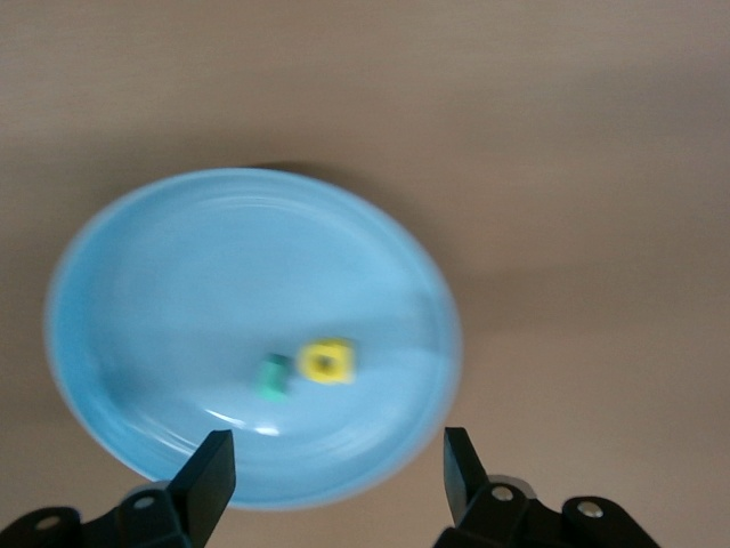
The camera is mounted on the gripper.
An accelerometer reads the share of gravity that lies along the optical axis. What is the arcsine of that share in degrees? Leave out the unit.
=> 68
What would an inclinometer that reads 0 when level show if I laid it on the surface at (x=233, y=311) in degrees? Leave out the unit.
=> 1
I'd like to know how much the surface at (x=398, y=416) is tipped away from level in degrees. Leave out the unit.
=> 31
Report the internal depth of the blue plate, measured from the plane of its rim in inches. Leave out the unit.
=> 0.8
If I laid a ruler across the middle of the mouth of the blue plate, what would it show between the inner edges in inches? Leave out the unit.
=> 7.5
